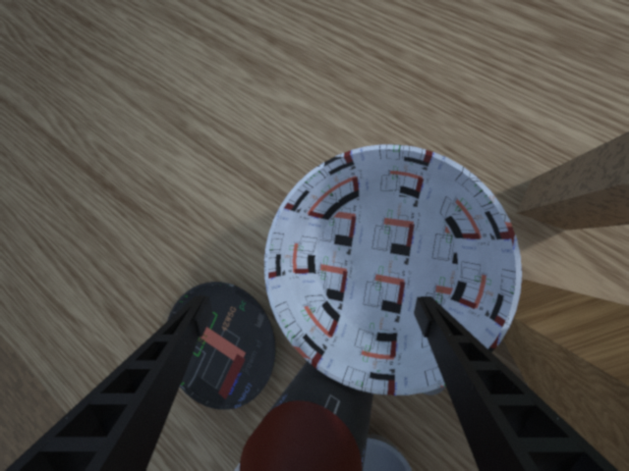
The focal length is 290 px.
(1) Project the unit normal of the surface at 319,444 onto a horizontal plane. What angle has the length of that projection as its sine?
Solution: 60°.
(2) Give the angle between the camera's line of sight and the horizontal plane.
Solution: 75°.
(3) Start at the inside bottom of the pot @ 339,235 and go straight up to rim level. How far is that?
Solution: 8 centimeters.
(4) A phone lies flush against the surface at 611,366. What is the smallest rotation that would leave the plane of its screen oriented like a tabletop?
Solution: 90°.
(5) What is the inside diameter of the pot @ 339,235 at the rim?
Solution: 16 centimeters.
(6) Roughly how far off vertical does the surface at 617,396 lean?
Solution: 0°.
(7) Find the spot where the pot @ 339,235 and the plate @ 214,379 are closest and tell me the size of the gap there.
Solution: 5 centimeters.
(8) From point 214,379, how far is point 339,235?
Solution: 21 centimeters.
